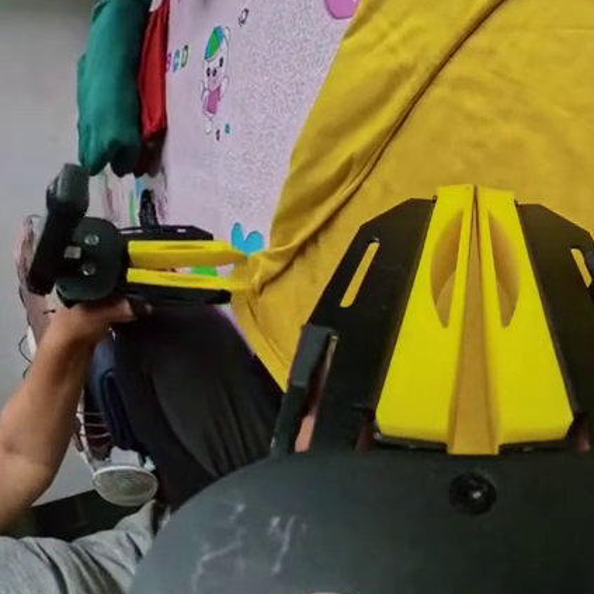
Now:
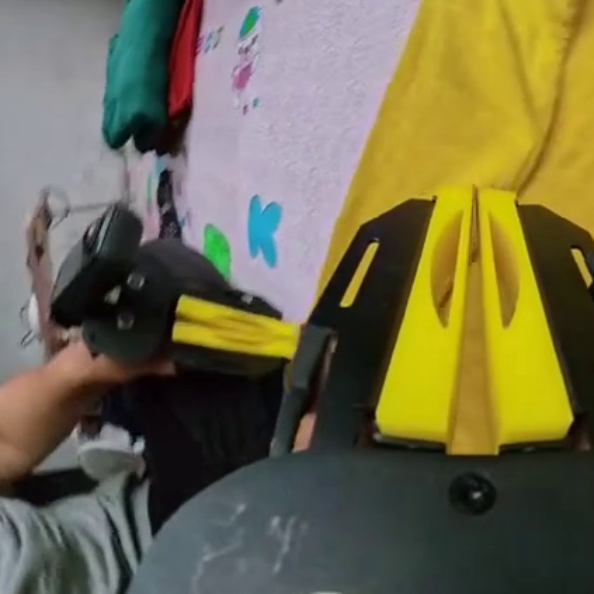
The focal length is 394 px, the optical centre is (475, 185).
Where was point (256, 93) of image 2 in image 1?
[227, 118]
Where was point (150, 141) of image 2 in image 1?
[128, 165]
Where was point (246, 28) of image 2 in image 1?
[212, 49]
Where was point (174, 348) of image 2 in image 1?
moved
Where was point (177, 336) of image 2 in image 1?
moved
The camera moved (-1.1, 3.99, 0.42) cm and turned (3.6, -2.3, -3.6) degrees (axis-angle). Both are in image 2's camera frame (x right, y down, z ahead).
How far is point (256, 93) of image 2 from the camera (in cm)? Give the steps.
Same point in image 1: (227, 118)
Lens distortion: too large to triangulate
Depth by eye ≈ 44.6 cm
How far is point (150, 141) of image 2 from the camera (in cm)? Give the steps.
Same point in image 1: (128, 165)
Lens distortion: too large to triangulate
Depth by eye ≈ 64.7 cm
